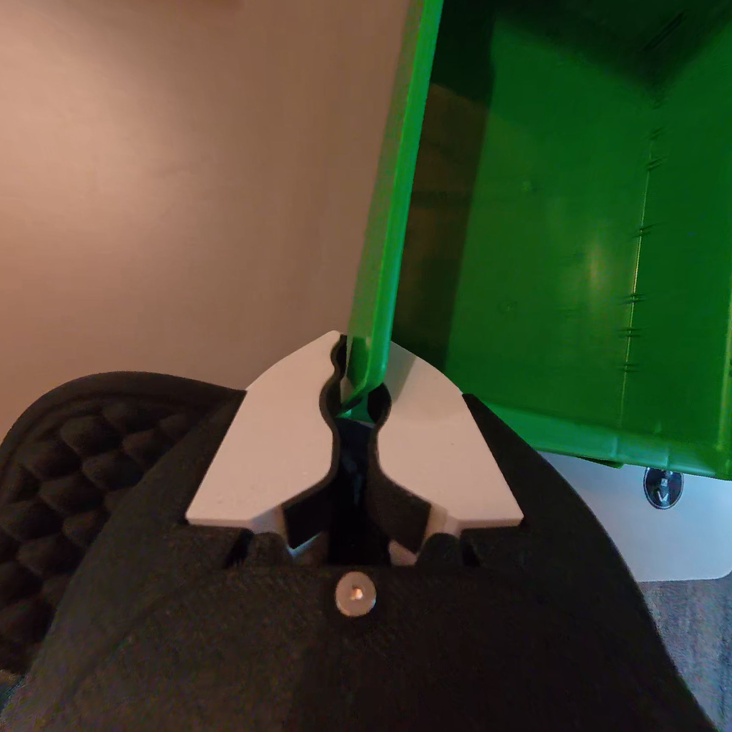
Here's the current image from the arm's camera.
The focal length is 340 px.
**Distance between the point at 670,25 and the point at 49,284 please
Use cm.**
38.7 cm

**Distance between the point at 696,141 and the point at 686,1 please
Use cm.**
8.5 cm

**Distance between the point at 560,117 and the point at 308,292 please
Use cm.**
19.8 cm

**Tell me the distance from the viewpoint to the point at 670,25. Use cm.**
22.0 cm

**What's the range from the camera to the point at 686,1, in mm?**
208 mm

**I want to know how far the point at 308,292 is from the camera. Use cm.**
17.5 cm

